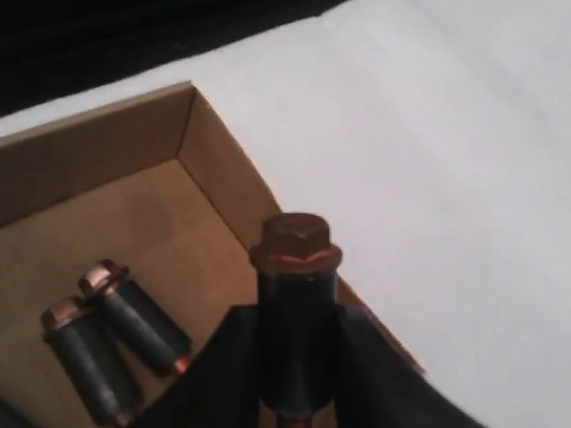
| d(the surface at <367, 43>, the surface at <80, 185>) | 0.247 m |
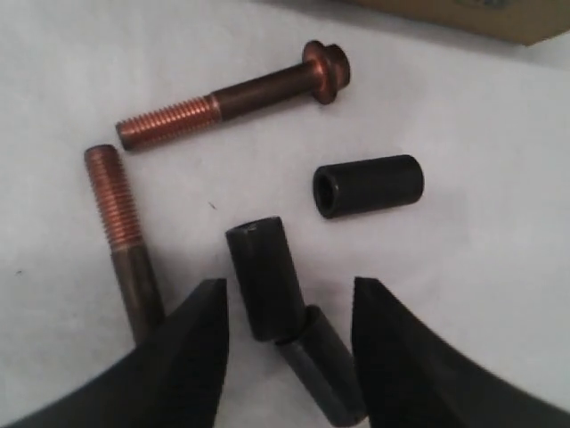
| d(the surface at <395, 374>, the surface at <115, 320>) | 0.089 m |
